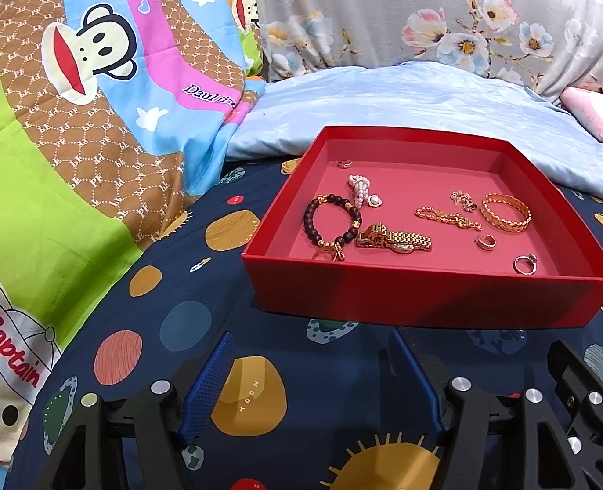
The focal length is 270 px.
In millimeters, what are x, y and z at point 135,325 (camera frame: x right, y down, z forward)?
(-129, 61, 174)

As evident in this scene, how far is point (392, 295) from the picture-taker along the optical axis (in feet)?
0.42

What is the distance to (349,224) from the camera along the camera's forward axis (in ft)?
0.76

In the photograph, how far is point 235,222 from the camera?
25.8 centimetres

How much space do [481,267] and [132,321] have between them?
27.3 cm

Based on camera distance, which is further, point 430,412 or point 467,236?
point 467,236

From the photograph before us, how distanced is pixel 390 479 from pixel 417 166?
31.7 cm

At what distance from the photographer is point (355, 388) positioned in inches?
4.84

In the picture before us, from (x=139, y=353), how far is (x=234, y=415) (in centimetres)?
8.7

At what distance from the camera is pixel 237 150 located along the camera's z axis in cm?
36.6

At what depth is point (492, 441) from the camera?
0.261 feet

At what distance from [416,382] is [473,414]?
0.086ft

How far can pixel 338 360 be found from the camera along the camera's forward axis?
0.14 m

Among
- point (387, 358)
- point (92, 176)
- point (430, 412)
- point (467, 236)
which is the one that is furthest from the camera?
point (92, 176)

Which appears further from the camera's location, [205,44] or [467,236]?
[205,44]

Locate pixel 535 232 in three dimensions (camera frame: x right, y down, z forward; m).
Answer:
(0.223, -0.016, 0.187)

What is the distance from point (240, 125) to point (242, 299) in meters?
0.34

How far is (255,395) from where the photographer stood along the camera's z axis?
0.415ft

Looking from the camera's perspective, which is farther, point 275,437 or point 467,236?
point 467,236

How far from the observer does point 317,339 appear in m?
0.15

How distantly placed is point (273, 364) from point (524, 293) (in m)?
0.14

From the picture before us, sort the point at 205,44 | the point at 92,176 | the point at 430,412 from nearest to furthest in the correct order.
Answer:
the point at 430,412 → the point at 92,176 → the point at 205,44

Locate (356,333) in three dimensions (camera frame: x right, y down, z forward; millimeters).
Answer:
(31, 51, 147)
